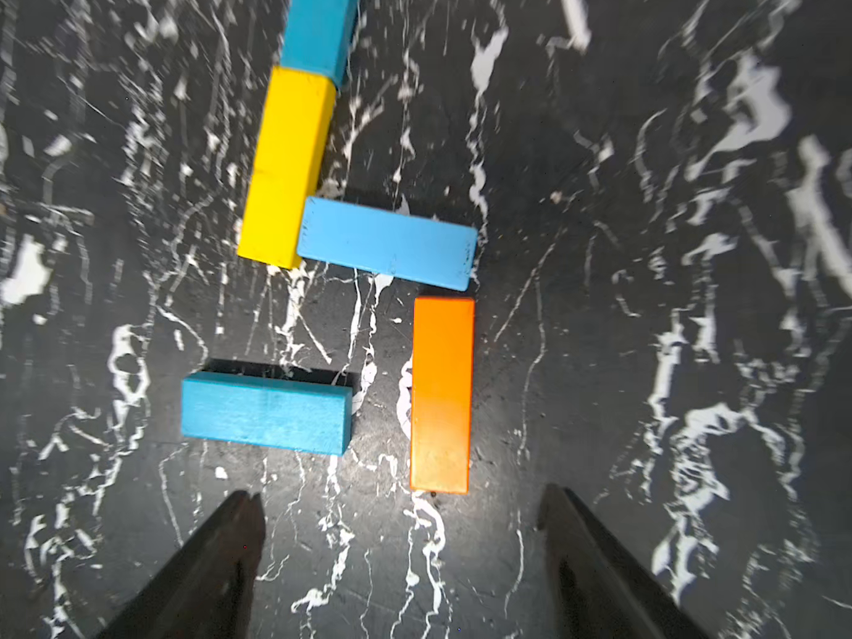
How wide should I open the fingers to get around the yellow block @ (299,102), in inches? About 1.3 in
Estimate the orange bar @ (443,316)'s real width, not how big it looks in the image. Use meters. About 0.028 m
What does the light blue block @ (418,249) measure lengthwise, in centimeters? About 8.5 cm
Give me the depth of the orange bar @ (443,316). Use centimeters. About 19.9 cm
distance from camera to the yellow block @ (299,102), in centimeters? About 20.4 cm
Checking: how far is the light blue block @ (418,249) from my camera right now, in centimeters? About 19.9 cm
